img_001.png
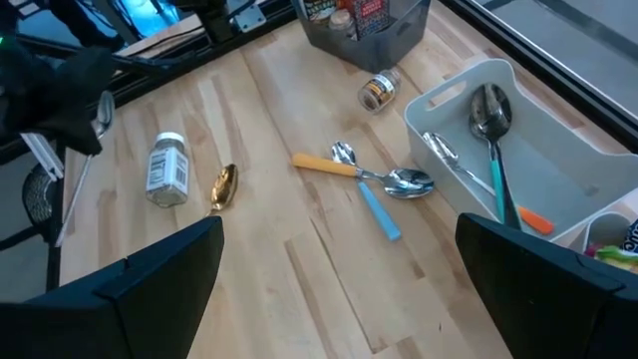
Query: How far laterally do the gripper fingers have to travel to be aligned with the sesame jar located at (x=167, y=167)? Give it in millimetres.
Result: left: 225 millimetres
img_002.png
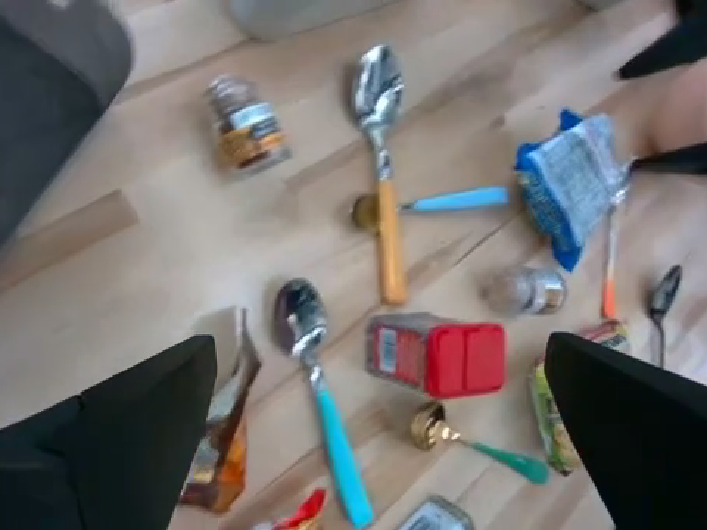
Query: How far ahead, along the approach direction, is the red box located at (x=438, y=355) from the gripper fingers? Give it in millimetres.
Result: 165 millimetres
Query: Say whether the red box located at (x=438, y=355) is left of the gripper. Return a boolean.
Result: false
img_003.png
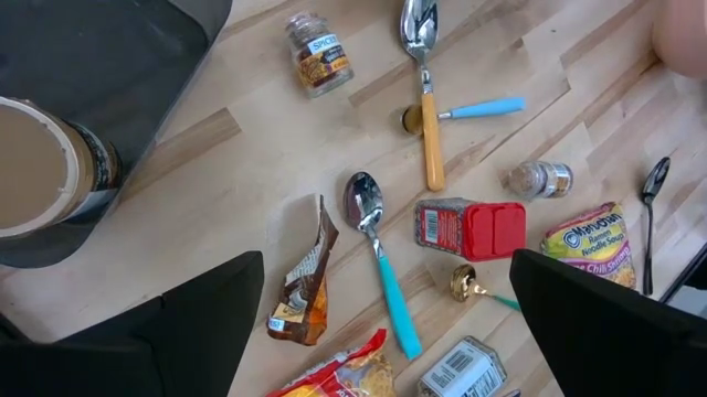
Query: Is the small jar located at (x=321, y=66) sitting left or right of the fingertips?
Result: left
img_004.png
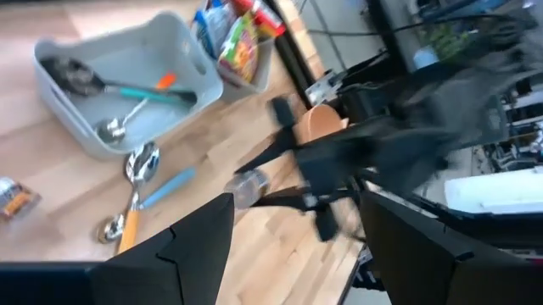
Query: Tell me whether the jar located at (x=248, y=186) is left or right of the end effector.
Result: left
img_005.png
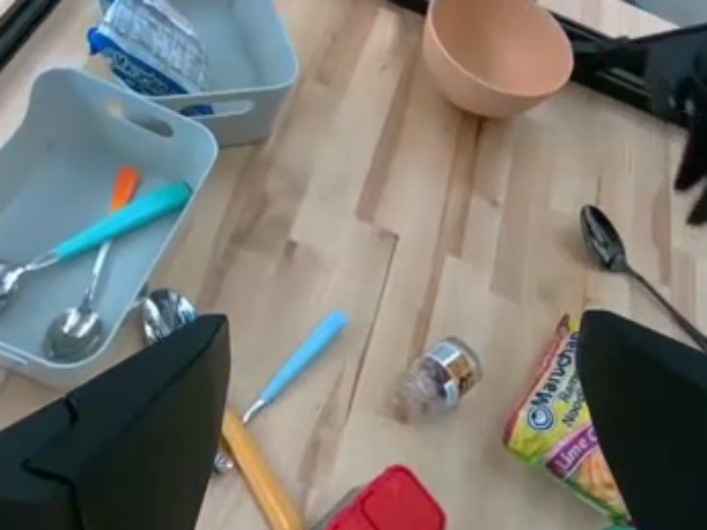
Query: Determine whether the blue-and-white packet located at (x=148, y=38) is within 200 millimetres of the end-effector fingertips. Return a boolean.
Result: false
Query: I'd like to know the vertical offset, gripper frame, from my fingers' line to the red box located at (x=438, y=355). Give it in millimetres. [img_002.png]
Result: down: 97 millimetres
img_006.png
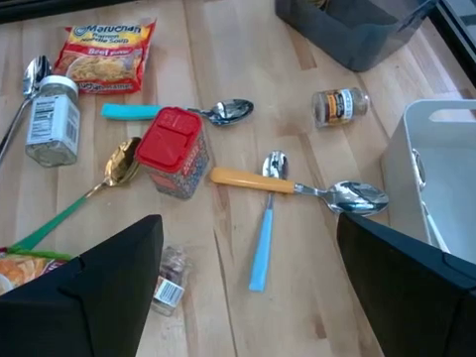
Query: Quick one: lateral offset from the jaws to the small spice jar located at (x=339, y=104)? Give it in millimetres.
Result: right: 115 millimetres
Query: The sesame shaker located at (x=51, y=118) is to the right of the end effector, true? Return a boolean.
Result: false
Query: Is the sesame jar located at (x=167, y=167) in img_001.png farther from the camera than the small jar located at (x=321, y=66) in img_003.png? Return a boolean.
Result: true
